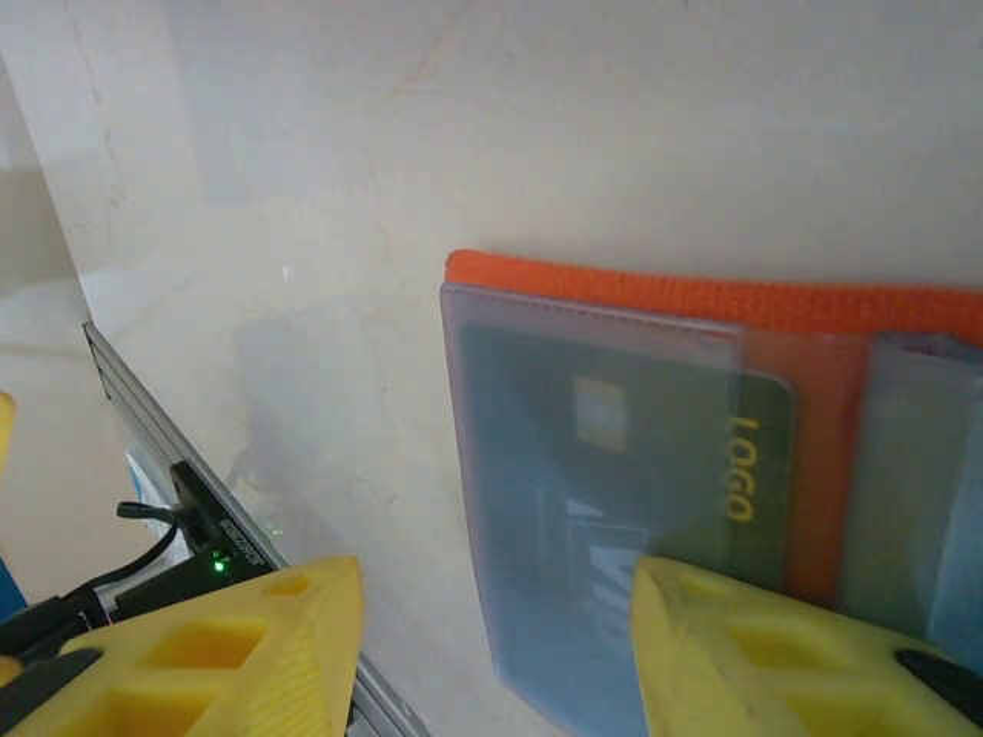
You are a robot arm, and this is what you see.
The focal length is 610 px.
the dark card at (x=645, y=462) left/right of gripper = right
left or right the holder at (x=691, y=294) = right
